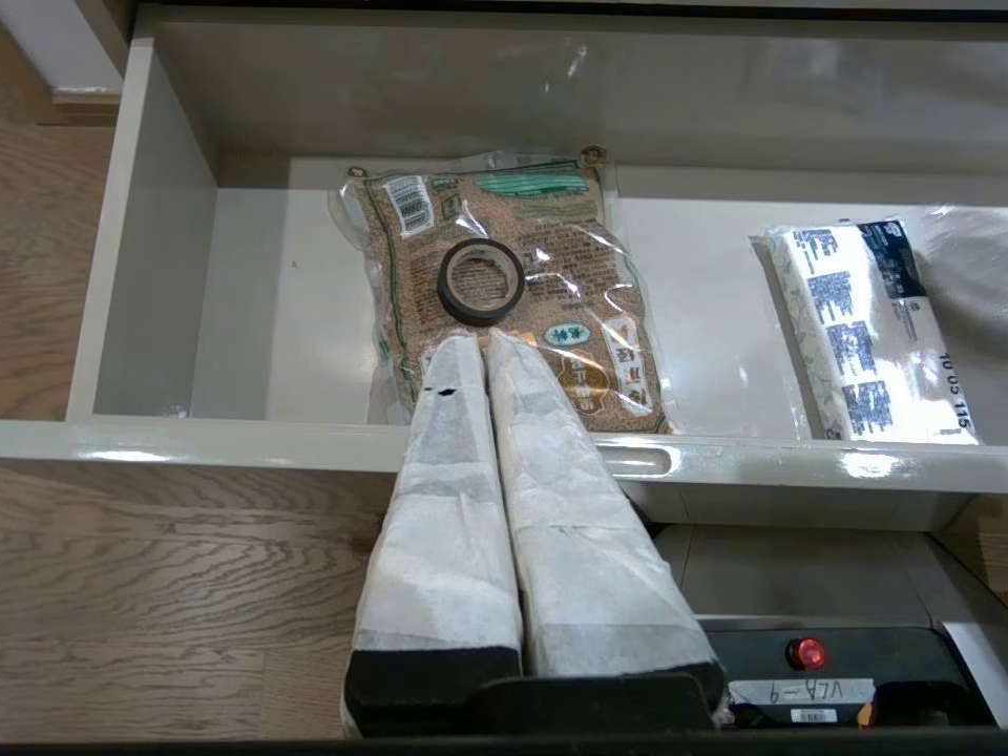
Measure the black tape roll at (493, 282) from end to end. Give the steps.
Actual span: about 6.4 cm
Opposite edges: (438, 282), (524, 282)
Span in the image = 524 - 438 = 86 px
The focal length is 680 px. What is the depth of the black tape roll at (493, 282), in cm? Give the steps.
Depth = focal length * actual span / span in the image = 680 * 6.4 / 86 = 50.6 cm
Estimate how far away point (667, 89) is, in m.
0.493
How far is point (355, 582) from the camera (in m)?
0.873
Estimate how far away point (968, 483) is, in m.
0.305
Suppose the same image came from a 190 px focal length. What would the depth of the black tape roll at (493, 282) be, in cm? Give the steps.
Depth = focal length * actual span / span in the image = 190 * 6.4 / 86 = 14.1 cm
